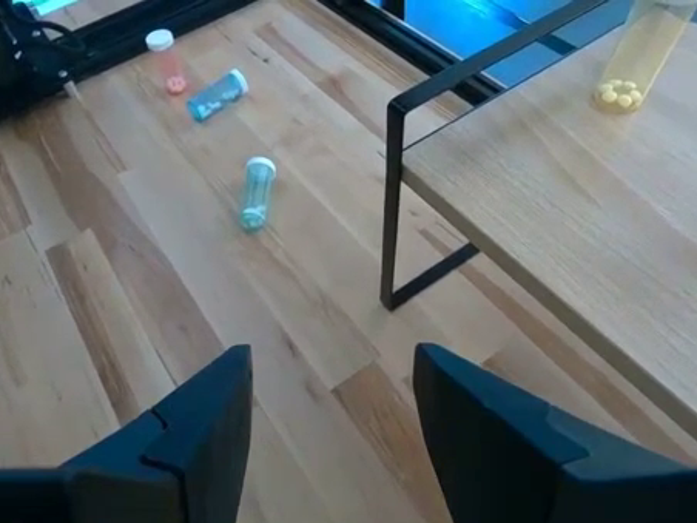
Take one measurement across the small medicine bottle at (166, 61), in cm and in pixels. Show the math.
Physical size ≈ 6.5 cm
Endpoints: (156, 30), (177, 93)
Size in the image = sqrt((177 - 156)^2 + (93 - 30)^2) = 66 px
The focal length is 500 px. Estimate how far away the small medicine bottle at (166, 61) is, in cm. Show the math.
Depth = focal length * physical size / size in the image = 500 * 6.5 / 66 = 49.2 cm
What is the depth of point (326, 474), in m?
0.31
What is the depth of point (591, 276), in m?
0.20
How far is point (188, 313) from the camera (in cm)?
38.4
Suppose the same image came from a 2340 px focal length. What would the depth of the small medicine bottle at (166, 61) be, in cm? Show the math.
Depth = focal length * physical size / size in the image = 2340 * 6.5 / 66 = 230.5 cm
